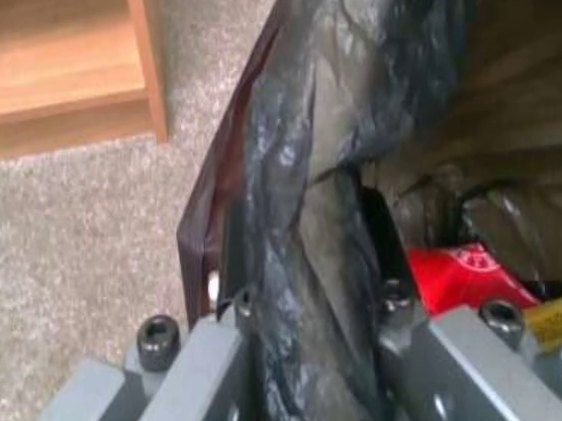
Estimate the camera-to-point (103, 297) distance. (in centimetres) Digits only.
47
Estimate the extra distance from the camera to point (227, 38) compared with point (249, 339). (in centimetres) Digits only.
51
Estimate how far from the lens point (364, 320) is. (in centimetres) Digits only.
10
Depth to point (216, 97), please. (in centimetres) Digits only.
57
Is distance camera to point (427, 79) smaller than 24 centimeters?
Yes.
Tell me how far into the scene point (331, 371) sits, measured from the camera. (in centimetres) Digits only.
9
